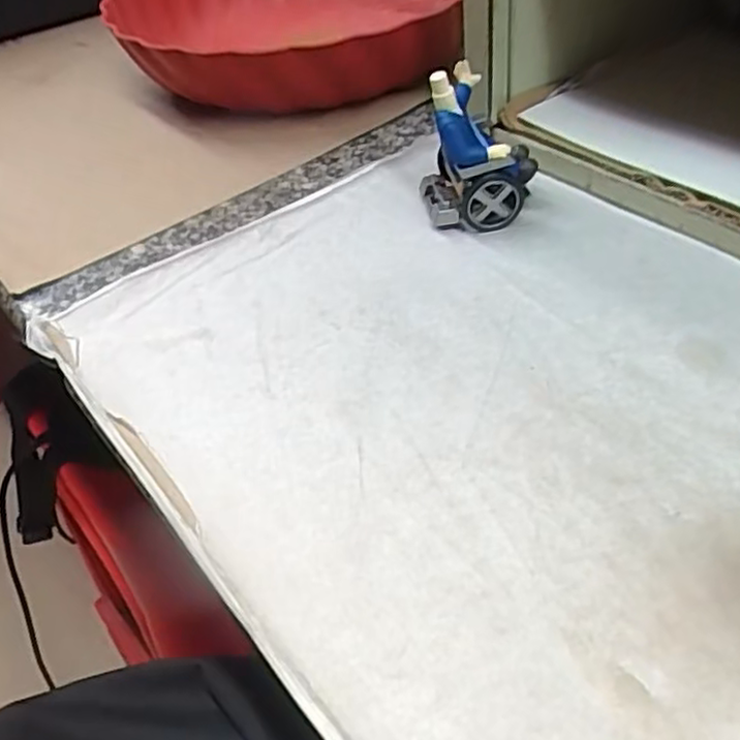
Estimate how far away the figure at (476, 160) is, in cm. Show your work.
Opposite edges: (467, 60), (467, 229)
True size ≈ 7.5 cm
Apparent size = 229 − 60 = 169 px
Focal length ≈ 720 px
Distance = focal length × true size ÷ apparent size = 720 × 7.5 ÷ 169 = 32.0 cm
